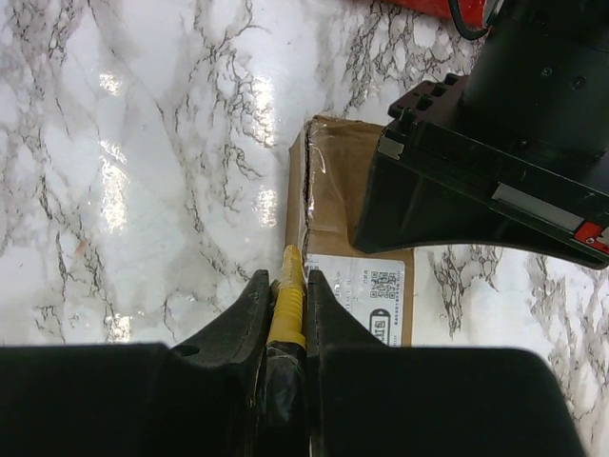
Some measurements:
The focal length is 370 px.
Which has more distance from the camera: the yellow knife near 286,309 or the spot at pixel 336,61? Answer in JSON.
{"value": "spot at pixel 336,61"}
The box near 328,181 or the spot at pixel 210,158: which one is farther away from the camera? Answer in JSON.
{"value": "spot at pixel 210,158"}
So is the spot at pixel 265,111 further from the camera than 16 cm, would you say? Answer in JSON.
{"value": true}
